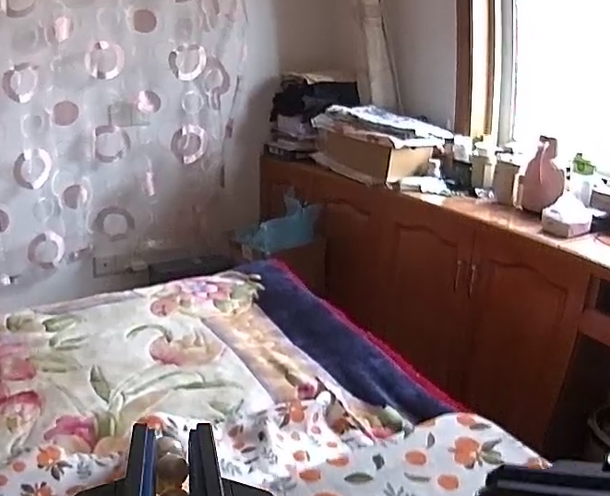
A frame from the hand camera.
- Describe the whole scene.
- A bed with layered floral and fruit-patterned covers fills the lower part of the view, with dark gripper jaws at the bottom edge. A reddish-brown wooden cabinet runs along the right, its top cluttered with a cardboard box, papers, bottles and a tissue box. A sheer curtain with circle patterns hangs on the left, and bright light comes through the window.
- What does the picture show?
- A bedroom with a bed covered in patterned bedding beside a long wooden cabinet under a bright window.
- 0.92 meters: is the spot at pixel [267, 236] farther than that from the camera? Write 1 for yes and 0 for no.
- 1
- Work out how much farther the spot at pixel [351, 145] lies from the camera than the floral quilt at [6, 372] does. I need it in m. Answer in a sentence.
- It's 0.99 meters farther away.
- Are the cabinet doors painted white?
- No, they're reddish-brown wood.
